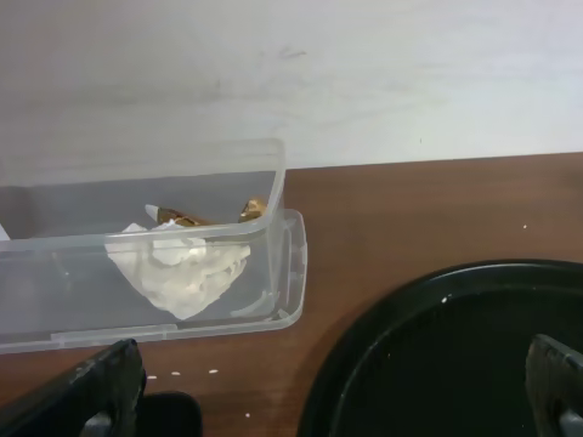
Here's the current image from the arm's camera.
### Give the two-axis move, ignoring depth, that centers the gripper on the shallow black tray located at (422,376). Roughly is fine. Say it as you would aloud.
right sixty-one millimetres, down one hundred fifty-three millimetres

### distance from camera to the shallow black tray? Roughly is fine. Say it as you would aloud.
two hundred eighty-two millimetres

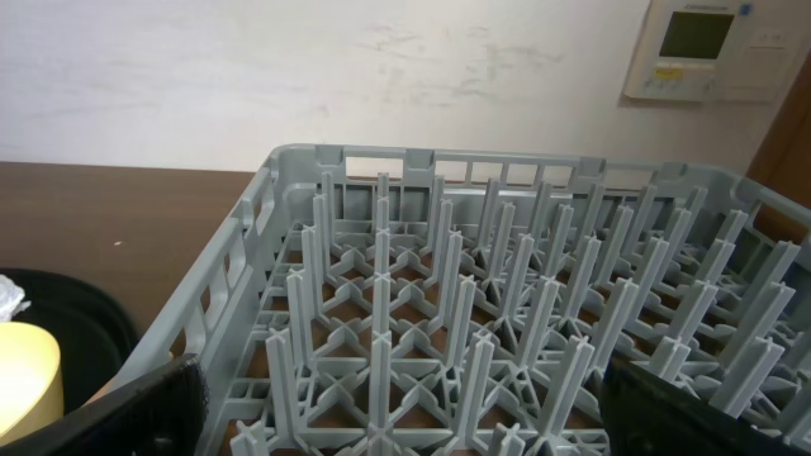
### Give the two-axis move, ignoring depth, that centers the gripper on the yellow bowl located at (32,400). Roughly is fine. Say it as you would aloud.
left one hundred ninety-six millimetres, down one hundred three millimetres

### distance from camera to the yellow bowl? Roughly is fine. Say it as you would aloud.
two hundred sixteen millimetres

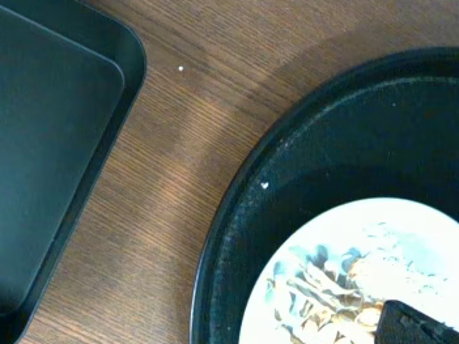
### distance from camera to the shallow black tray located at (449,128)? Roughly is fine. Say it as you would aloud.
two hundred ninety-five millimetres

